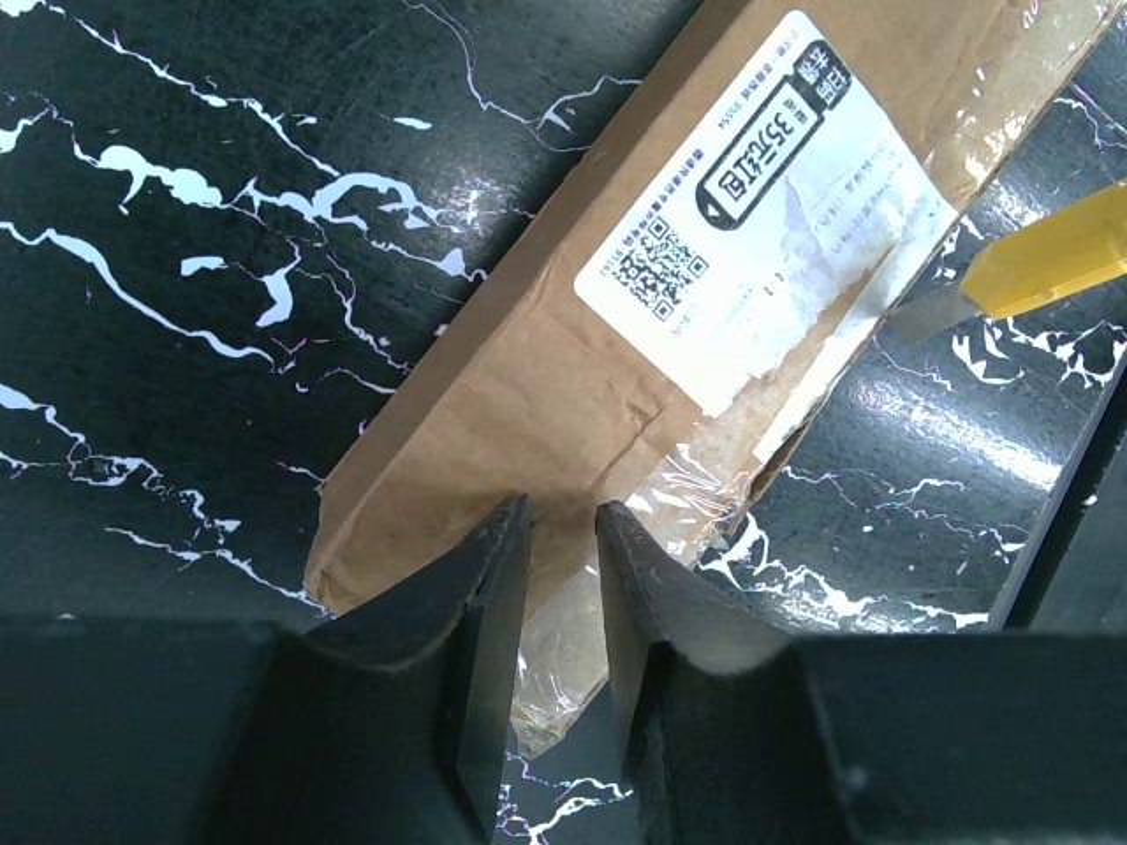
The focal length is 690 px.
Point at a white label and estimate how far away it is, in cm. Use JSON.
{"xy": [796, 189], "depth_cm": 14.8}
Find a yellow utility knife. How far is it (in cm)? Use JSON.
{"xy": [1075, 250], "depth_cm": 11.8}
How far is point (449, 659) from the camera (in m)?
0.078
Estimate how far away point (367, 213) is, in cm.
19.2
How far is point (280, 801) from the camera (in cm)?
4.1
